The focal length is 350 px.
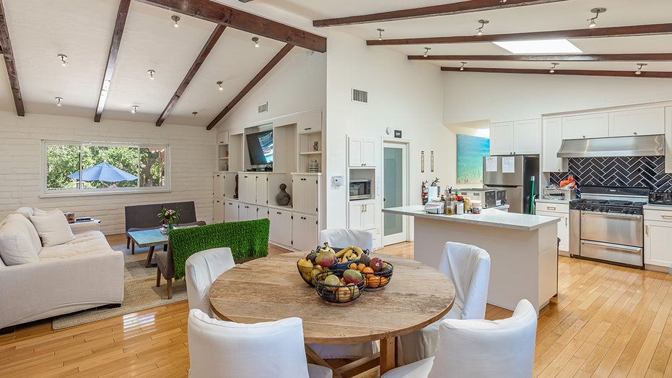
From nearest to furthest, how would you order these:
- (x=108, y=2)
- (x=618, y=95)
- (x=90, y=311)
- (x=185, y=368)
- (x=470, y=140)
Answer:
(x=185, y=368), (x=90, y=311), (x=108, y=2), (x=618, y=95), (x=470, y=140)

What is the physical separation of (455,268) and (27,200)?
822 centimetres

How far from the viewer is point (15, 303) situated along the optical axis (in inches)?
121

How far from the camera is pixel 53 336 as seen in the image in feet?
9.91

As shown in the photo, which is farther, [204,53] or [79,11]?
[204,53]

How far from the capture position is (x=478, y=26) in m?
4.09

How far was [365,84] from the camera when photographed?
19.1ft

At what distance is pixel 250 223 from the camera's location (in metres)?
4.39

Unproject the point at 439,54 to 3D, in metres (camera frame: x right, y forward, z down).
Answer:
(1.75, 5.88, -2.27)

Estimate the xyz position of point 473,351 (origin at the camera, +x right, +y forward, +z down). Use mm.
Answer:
(475, 1207, 563)

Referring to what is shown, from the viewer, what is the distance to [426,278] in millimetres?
1989

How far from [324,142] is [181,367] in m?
3.60

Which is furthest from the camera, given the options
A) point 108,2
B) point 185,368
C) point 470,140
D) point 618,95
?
point 470,140

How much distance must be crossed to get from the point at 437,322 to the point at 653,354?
6.39 ft

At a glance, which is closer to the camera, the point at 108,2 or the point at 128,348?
the point at 128,348

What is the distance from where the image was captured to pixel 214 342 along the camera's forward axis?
116cm

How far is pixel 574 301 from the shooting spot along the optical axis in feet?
12.1

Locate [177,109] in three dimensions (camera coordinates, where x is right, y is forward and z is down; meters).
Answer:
(-3.45, 7.59, -1.73)

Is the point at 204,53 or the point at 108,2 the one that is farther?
the point at 204,53

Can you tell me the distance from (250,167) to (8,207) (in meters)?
4.59

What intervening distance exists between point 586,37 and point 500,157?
285 cm

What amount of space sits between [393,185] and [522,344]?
5.27 metres

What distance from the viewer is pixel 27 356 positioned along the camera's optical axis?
2.69 m
